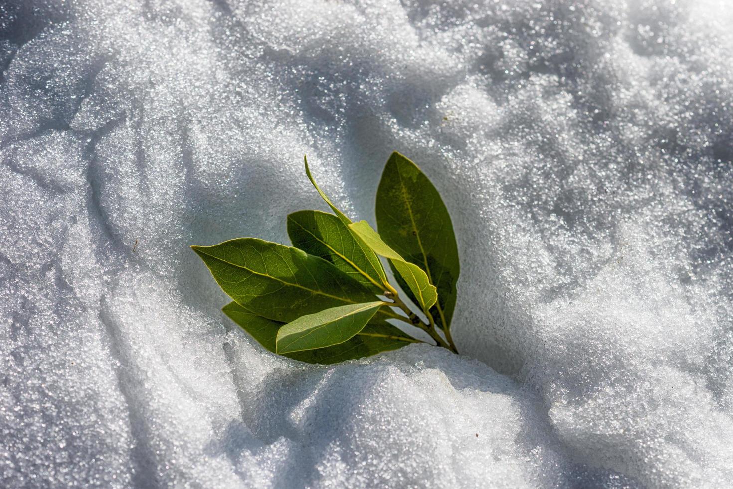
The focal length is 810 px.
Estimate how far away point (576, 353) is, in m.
0.34
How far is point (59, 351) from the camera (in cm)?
32.0
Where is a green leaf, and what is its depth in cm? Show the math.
Location: (328, 355)
Opposite edges: (221, 309), (419, 342)
Apparent size = √((419 - 221)² + (342 - 309)²) = 201 px
Real size ≈ 8.4 cm
Distance from the camera = focal length · real size / apparent size = 810 · 8.4 / 201 = 33.9 cm
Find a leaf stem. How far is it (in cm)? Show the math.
Location: (418, 320)
Opposite edges: (385, 284), (457, 353)
Apparent size = √((457 - 385)² + (353 - 284)²) = 100 px
Real size ≈ 4.3 cm
Distance from the camera = focal length · real size / apparent size = 810 · 4.3 / 100 = 34.8 cm
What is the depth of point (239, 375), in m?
0.34
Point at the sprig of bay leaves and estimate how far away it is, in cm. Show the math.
Location: (347, 275)
Opposite edges: (222, 310), (455, 246)
Apparent size = √((455 - 222)² + (310 - 246)²) = 242 px
Real size ≈ 10.0 cm
Distance from the camera = focal length · real size / apparent size = 810 · 10.0 / 242 = 33.5 cm
